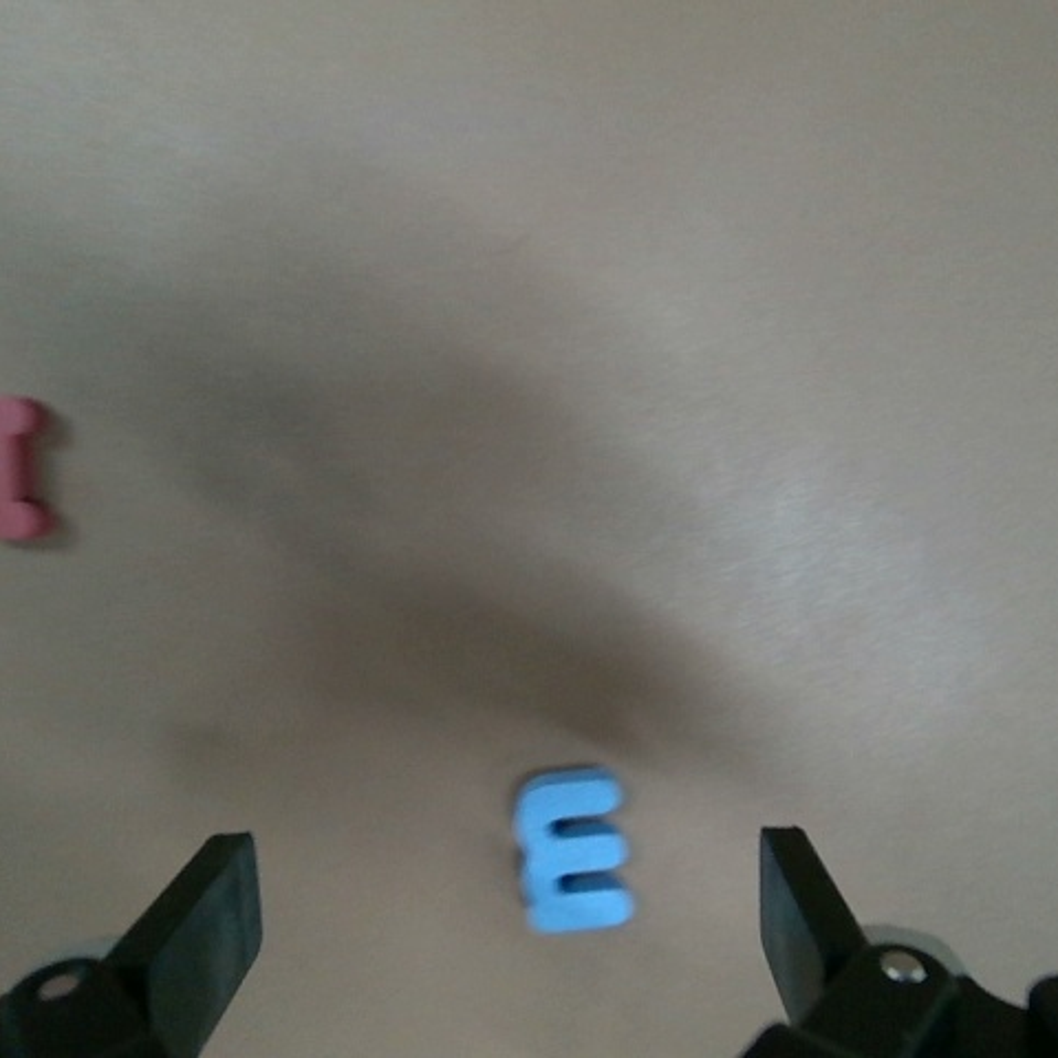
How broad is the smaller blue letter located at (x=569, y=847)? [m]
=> It measures about 0.024 m.
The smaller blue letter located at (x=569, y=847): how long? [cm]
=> Looks like 3.7 cm.
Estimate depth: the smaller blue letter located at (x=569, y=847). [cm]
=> Around 19.9 cm.
